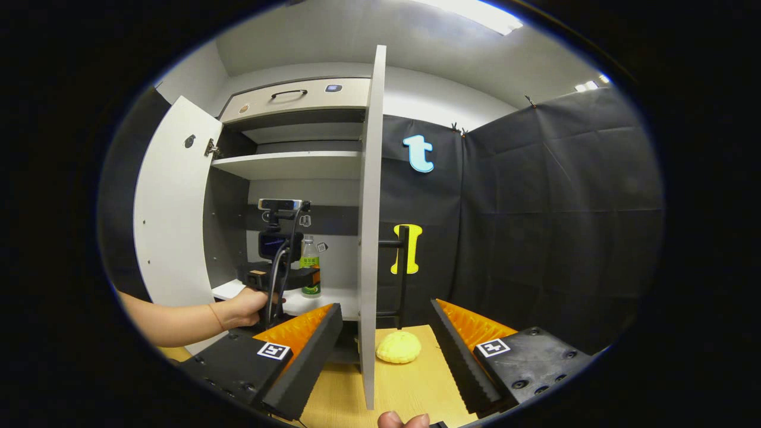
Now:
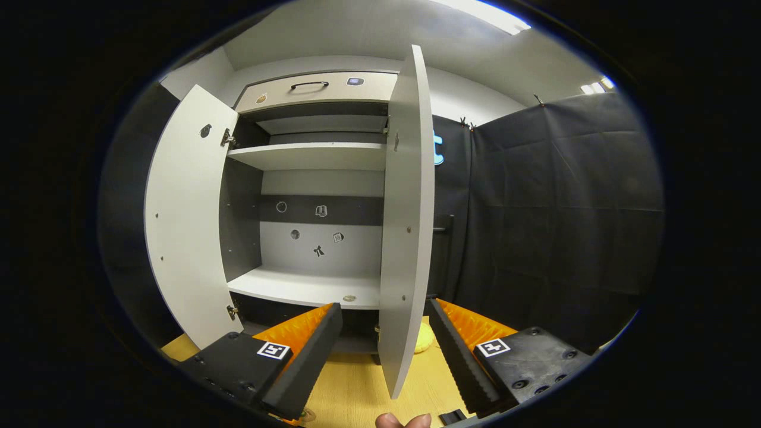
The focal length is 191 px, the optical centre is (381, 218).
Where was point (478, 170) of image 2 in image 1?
[470, 176]
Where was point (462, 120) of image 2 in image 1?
[454, 126]
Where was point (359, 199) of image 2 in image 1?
[343, 208]
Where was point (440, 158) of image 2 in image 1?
[429, 165]
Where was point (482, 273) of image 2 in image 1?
[475, 282]
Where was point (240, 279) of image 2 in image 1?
[225, 286]
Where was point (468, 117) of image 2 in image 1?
[459, 122]
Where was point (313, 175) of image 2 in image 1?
[298, 184]
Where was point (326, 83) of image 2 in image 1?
[304, 91]
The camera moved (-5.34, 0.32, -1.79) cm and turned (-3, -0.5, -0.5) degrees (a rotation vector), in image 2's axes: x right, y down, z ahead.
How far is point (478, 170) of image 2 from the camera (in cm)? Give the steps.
Same point in image 1: (470, 176)
Lens distortion: too large to triangulate
Depth ≈ 107.8 cm
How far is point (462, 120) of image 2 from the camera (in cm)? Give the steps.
Same point in image 1: (454, 126)
Lens distortion: too large to triangulate
Depth ≈ 117.6 cm
